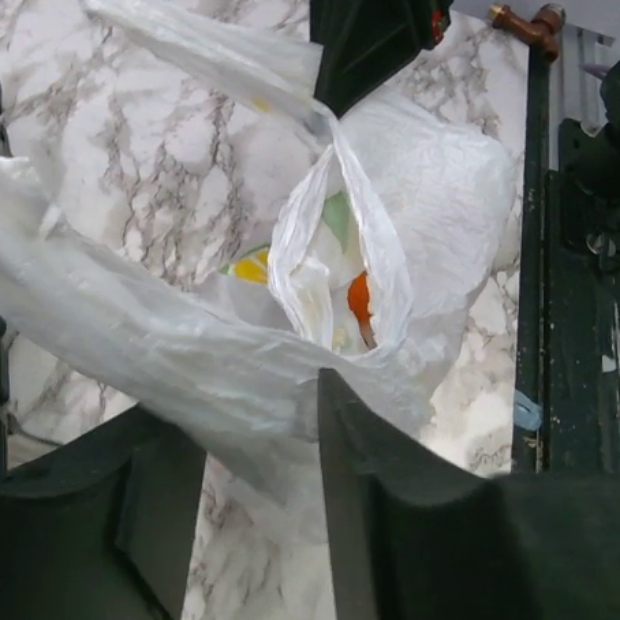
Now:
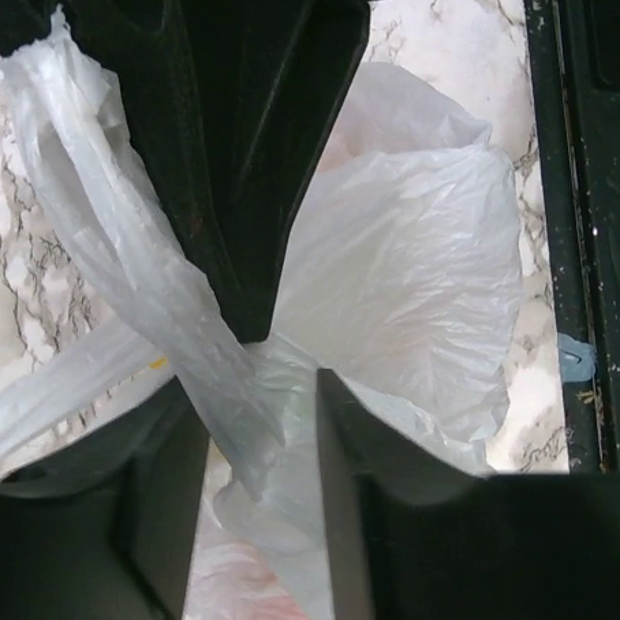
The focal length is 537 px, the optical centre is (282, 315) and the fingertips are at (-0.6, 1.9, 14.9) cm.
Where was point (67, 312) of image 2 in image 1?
[164, 235]
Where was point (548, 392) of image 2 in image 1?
[502, 416]
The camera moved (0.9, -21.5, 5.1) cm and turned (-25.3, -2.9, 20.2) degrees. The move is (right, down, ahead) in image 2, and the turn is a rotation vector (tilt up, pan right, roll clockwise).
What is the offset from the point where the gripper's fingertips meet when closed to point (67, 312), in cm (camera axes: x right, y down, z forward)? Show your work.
Same point in image 1: (164, 235)
Lens distortion: small
With the camera's turn undone = (164, 235) rotated by (25.3, 2.9, -20.2) degrees = (106, 18)
Parallax in y = 18 − 312 = -294 px
Pixels from centre = 18 − 315 = -297 px
Depth = (focal length × move down − pixels from centre × move ahead) ÷ parallax = (537 × (-21.5) − (-297) × 5.1) ÷ (-294) = (-11545.5 − (-1514.7)) ÷ (-294) = -10030.8 ÷ (-294) = 34.1 cm
Right of the camera = (x − centre x) × depth ÷ focal length = (67 − 282) × 34.1 ÷ 537 = -13.7 cm
Down from the camera = (y − centre y) × depth ÷ focal length = (312 − 315) × 34.1 ÷ 537 = -0.2 cm
Offset = (right, down, depth) − fingertips = (-13.7, -0.2, 34.1) − (-0.6, 1.9, 14.9) = (-13.1, -2.1, 19.2) cm
If I closed now, would that point be between the fingertips? no
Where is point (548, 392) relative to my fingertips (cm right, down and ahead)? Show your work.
Same point in image 1: (502, 416)
Lens distortion: small
With the camera's turn undone = (502, 416) rotated by (25.3, 2.9, -20.2) degrees = (525, 84)
Parallax in y = 84 − 392 = -308 px
Pixels from centre = 84 − 315 = -231 px
Depth = (focal length × move down − pixels from centre × move ahead) ÷ parallax = (537 × (-21.5) − (-231) × 5.1) ÷ (-308) = (-11545.5 − (-1178.1)) ÷ (-308) = -10367.4 ÷ (-308) = 33.7 cm
Right of the camera ≈ 16.9 cm
Down from the camera ≈ 4.9 cm
Offset = (right, down, depth) − fingertips = (16.9, 4.9, 33.7) − (-0.6, 1.9, 14.9) = (17.5, 3.0, 18.8) cm
If I closed now, would that point be between the fingertips? no
